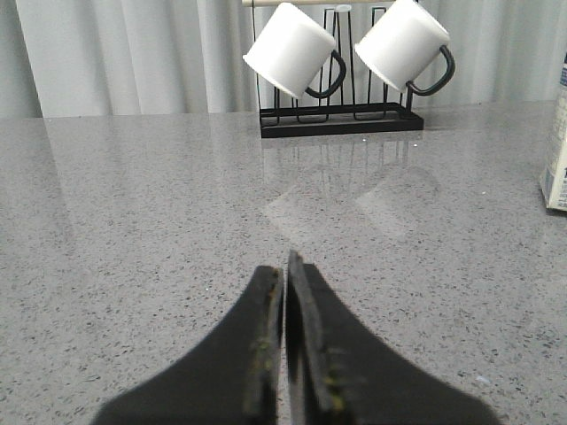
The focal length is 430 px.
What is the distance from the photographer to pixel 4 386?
20.6cm

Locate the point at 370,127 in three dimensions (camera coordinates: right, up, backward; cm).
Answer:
(11.9, 9.1, -60.0)

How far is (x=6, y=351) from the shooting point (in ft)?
0.751

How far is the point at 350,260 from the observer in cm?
29.8

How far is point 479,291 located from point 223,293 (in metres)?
0.154

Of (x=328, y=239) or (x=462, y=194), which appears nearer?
(x=328, y=239)

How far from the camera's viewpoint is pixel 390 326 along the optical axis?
0.773 feet

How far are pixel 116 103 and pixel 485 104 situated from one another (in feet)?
2.095

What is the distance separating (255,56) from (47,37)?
40.3cm

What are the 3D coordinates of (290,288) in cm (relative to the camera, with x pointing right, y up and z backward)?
(0.2, -2.5, -11.3)

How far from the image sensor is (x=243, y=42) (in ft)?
2.399

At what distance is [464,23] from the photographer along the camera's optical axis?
0.726 meters

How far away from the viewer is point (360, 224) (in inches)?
13.68

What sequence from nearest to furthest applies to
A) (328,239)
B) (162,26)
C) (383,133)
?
(328,239)
(383,133)
(162,26)

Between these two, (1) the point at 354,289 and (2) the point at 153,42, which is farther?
(2) the point at 153,42

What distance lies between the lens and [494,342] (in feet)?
0.729

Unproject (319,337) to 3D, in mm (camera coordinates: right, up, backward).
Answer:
(6, -26, -79)

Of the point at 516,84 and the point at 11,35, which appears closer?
the point at 11,35

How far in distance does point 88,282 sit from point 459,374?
226 mm

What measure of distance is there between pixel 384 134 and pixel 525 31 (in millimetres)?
371

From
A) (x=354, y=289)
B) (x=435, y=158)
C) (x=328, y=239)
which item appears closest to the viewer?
(x=354, y=289)

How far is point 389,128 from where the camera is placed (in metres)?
0.603

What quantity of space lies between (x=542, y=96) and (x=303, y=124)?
0.446m
